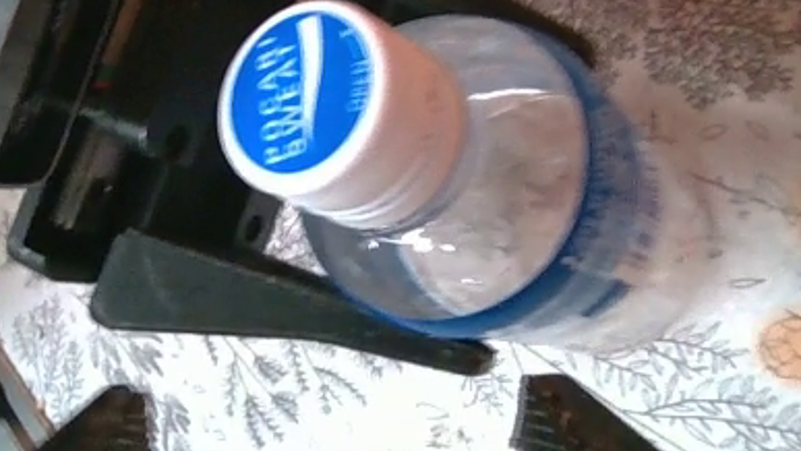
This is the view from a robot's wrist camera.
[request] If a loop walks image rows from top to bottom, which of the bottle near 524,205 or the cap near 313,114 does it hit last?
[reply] the bottle
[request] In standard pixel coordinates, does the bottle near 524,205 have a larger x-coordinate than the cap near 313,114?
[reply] yes
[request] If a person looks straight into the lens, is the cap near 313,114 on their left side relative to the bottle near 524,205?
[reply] no
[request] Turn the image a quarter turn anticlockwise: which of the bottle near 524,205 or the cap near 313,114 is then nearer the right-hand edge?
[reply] the bottle
